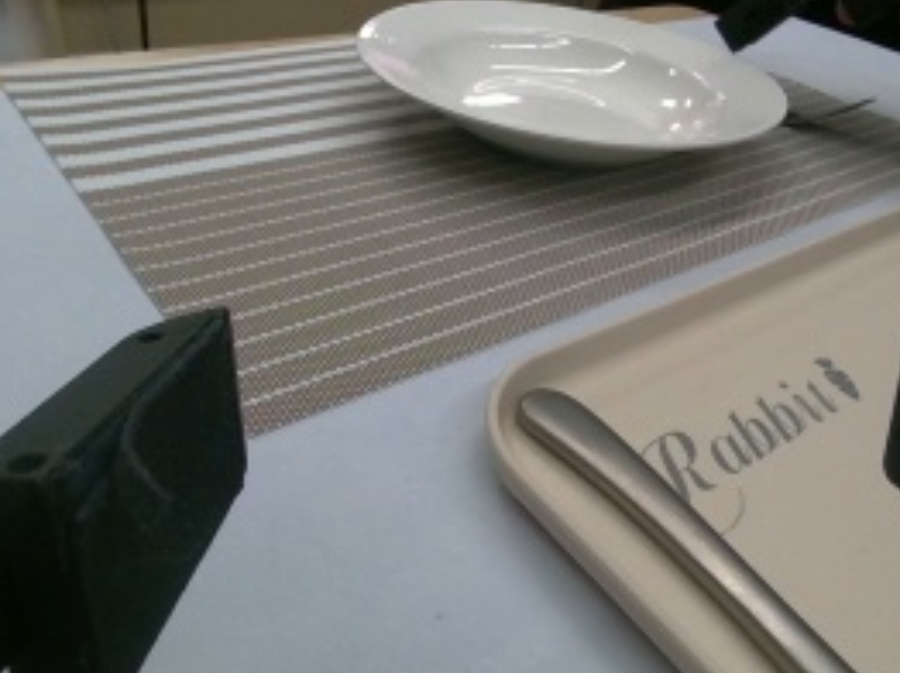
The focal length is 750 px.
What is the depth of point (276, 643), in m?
0.150
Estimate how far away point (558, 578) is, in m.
0.170
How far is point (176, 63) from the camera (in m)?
0.406
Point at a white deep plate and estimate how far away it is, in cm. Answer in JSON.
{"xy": [568, 77], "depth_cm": 43.2}
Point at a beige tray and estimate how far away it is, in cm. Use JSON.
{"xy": [568, 372], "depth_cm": 22.0}
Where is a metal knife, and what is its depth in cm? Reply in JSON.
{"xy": [695, 568], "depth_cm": 16.7}
